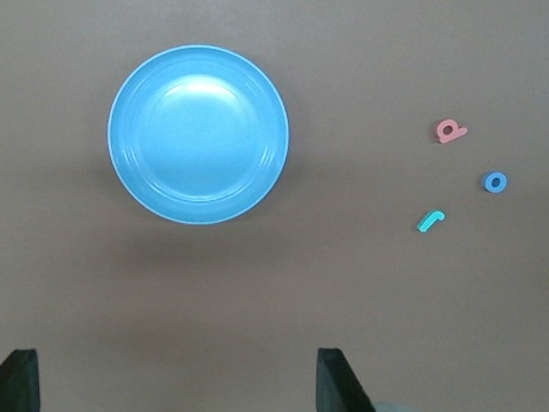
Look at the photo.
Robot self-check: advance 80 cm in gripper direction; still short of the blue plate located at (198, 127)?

No

